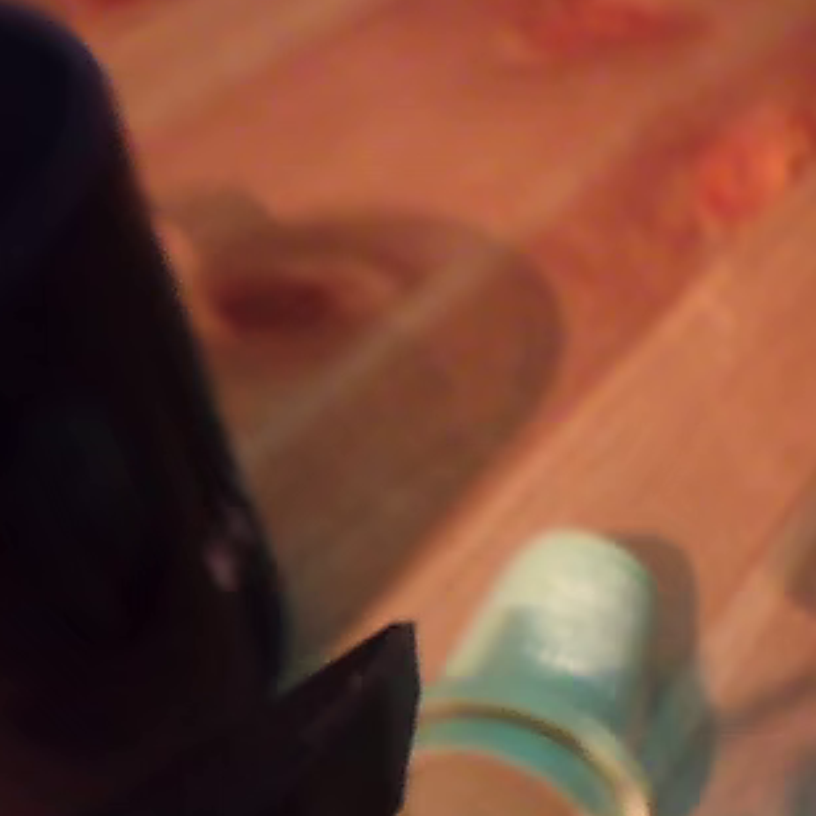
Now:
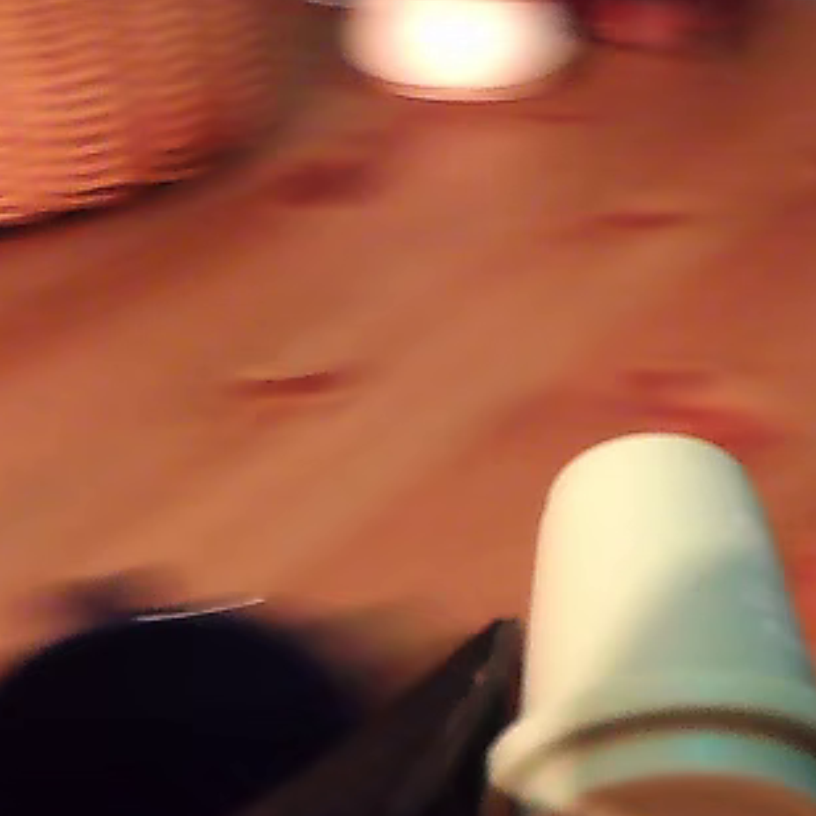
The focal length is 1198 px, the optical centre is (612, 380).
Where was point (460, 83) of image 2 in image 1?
out of view
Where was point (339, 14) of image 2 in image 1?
out of view
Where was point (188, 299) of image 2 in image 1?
out of view
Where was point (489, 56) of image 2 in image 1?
out of view
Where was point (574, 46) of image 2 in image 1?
out of view
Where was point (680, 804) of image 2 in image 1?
moved
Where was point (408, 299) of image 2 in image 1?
out of view
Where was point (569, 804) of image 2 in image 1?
moved
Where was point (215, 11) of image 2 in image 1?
out of view
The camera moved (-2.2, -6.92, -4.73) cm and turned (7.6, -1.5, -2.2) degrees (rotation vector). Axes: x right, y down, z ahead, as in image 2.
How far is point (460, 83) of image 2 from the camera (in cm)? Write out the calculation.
In image 1: out of view, so can't triangulate
Estimated depth ~ 56.4 cm
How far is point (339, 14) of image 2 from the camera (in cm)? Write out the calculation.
In image 1: out of view, so can't triangulate
Estimated depth ~ 64.7 cm
